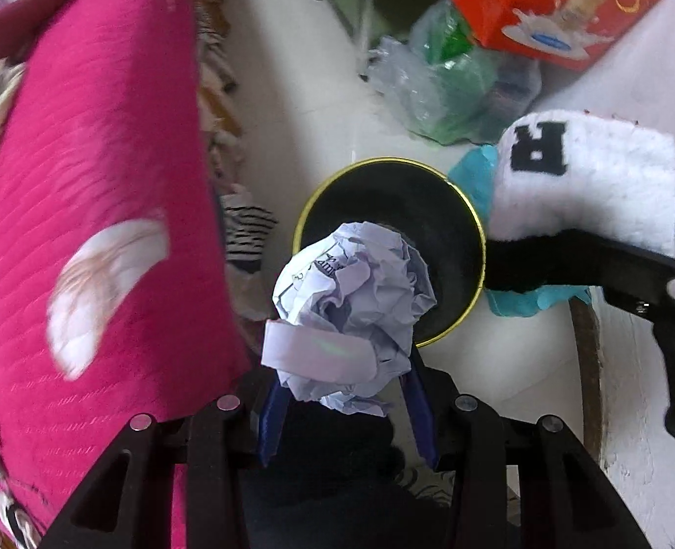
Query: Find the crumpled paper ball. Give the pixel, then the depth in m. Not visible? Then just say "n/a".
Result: (353, 312), 0.085 m
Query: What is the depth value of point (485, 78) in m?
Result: 0.360 m
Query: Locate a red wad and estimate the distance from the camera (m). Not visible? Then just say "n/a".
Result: n/a
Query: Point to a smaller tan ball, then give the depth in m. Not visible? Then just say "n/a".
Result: n/a
